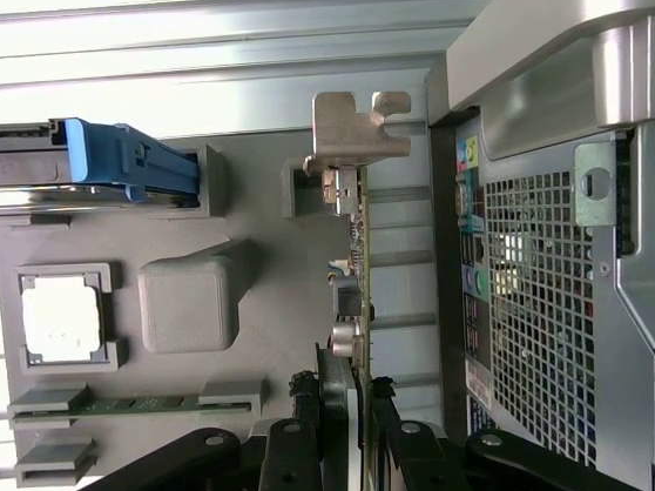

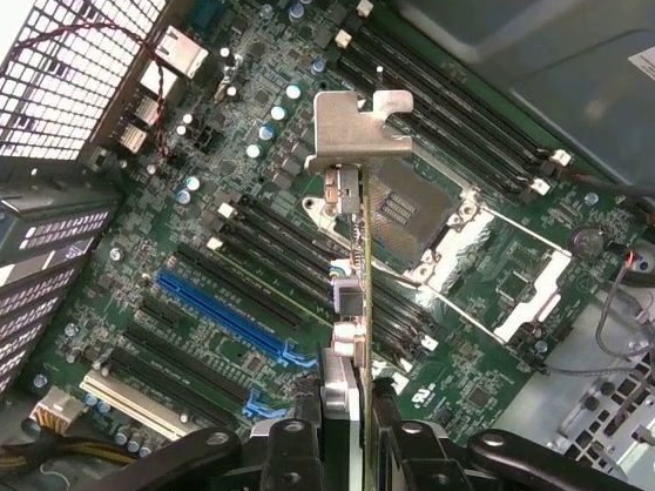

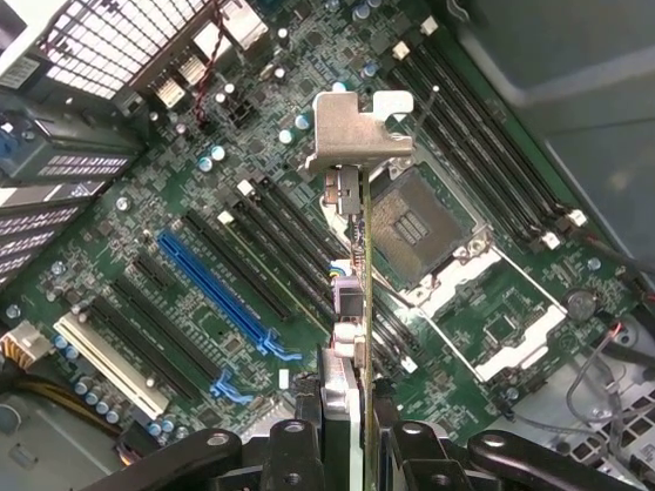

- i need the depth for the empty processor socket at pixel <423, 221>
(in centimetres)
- 29.0 cm
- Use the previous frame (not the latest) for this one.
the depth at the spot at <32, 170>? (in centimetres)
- 20.5 cm
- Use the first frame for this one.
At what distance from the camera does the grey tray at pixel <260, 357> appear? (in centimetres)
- 28.6 cm
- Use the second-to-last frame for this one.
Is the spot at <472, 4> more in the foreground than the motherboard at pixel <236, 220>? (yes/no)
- yes
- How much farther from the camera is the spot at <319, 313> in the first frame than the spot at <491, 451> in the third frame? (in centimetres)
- 18.6 cm
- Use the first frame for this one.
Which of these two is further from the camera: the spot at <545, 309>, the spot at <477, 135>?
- the spot at <477, 135>
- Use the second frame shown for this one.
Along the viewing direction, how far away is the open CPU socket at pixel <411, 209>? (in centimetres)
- 28.8 cm
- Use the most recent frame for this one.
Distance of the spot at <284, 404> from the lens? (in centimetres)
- 30.3 cm
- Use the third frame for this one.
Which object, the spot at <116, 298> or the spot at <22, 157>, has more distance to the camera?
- the spot at <116, 298>
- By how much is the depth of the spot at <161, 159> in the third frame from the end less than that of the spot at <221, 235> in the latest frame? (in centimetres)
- 10.4 cm
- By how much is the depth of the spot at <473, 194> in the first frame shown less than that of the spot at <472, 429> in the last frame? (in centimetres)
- 6.8 cm
